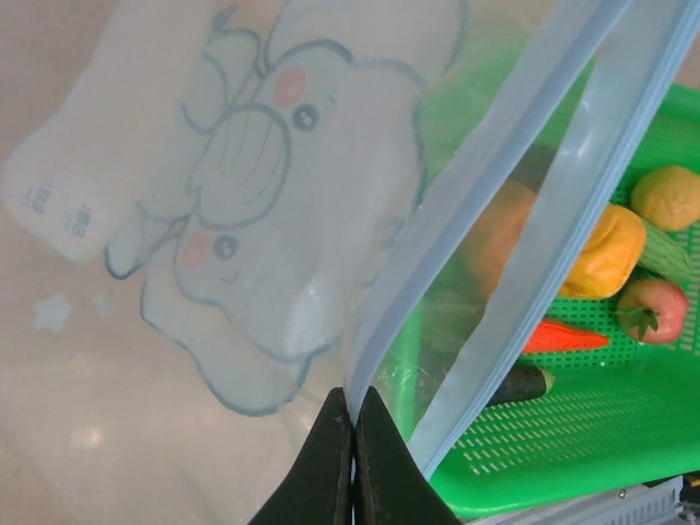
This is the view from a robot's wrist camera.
Say whether point x=409, y=97 is located less than 0.7 m from the camera that shot this.
Answer:
Yep
Are the camera and point x=641, y=487 separated by more than 1 m?
Answer:
Nope
Where along the depth axis is point x=170, y=307, counting from the camera, in metres?
Answer:
From where the picture was taken, point x=170, y=307 is about 0.258 m away.
depth of point x=66, y=37
Give it in metres.
Answer:
Point x=66, y=37 sits 0.231 m from the camera.
Check: point x=451, y=57 nearer than 0.1 m to camera?
Answer:
Nope
What is the distance between the camera and point x=335, y=433, in metres?
Answer:
Judging by eye, point x=335, y=433 is 0.074 m from the camera.
